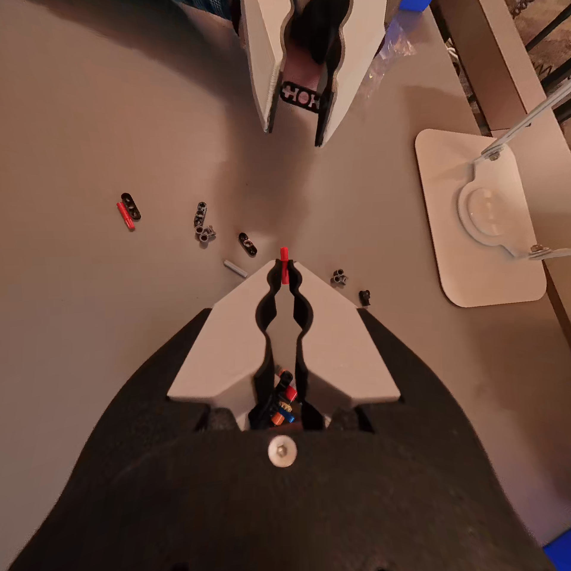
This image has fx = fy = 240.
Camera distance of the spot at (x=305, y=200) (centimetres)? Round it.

25

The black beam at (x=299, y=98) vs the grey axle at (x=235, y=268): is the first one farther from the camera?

no

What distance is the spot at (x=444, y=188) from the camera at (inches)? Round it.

12

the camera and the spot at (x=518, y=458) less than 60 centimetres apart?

yes

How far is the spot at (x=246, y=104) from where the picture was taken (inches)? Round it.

10

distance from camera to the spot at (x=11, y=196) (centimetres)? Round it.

18

